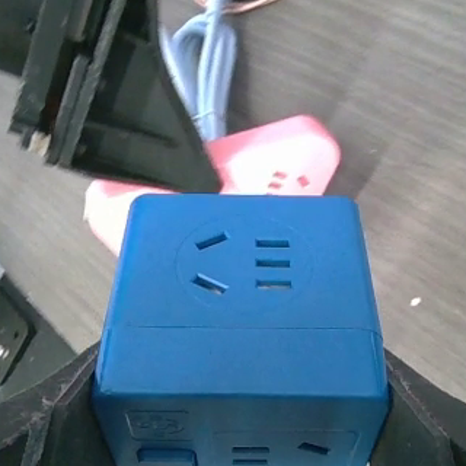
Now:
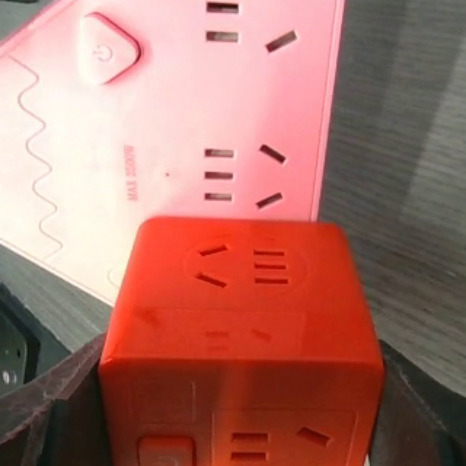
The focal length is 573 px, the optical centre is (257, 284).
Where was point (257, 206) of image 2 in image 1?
hidden
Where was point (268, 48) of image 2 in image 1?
hidden
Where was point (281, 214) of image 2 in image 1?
hidden
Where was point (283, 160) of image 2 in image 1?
hidden
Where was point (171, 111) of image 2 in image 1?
hidden
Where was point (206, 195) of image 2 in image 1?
hidden
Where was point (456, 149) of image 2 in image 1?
[395, 300]
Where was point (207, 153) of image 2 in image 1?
hidden
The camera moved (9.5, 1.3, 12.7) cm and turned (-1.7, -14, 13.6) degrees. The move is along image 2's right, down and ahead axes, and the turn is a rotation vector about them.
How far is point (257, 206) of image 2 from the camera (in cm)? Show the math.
In image 1: hidden, so can't triangulate
Depth ≈ 15.5 cm
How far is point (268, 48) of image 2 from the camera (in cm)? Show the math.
In image 1: hidden, so can't triangulate
Depth ≈ 13.6 cm
